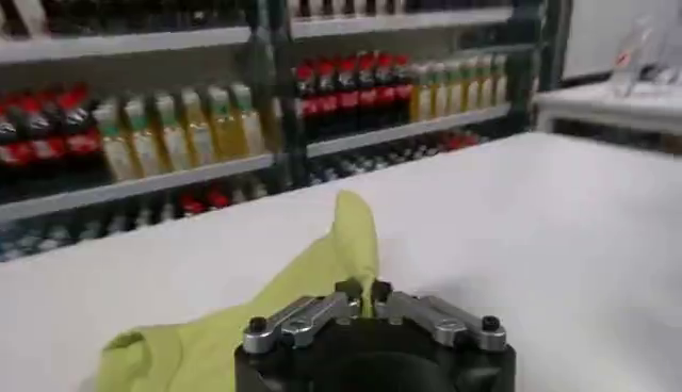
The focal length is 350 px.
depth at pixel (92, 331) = 33.0 cm
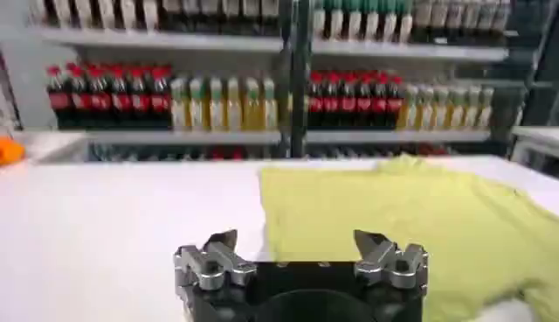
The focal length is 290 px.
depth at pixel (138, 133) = 110.7 cm
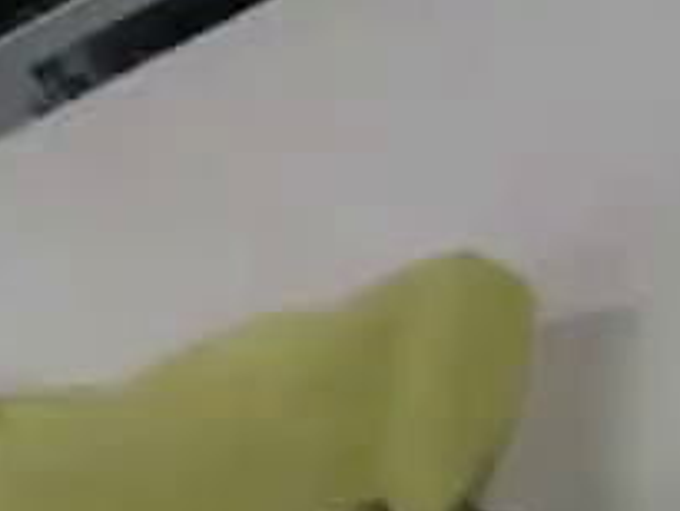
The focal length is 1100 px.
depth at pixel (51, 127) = 61.3 cm
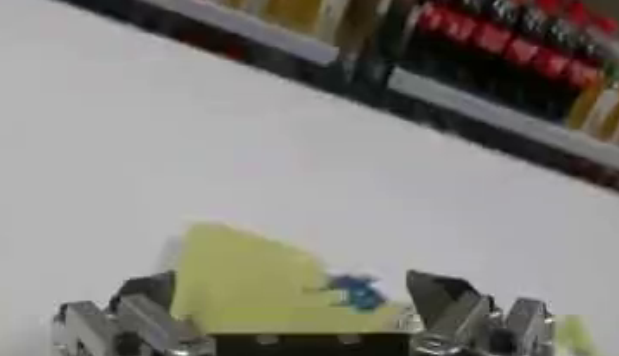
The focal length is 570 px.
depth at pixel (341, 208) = 40.9 cm
